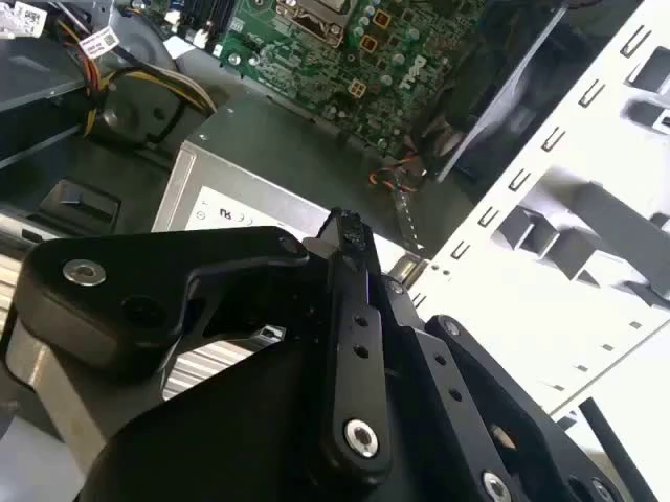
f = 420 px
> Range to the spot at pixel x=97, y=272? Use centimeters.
7
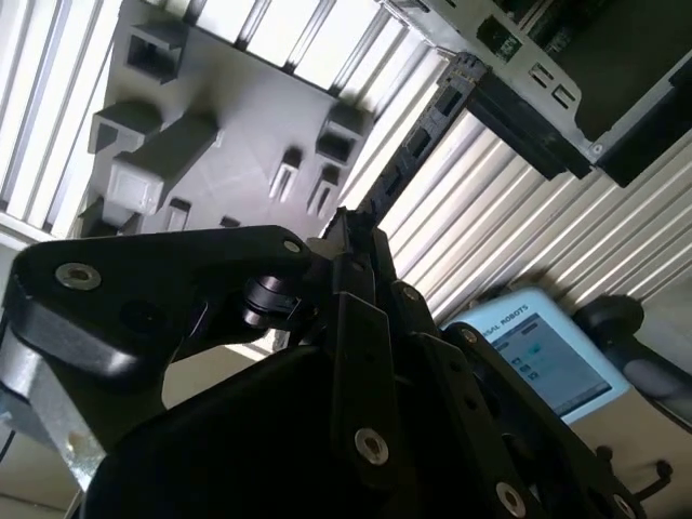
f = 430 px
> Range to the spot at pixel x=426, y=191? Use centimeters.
39
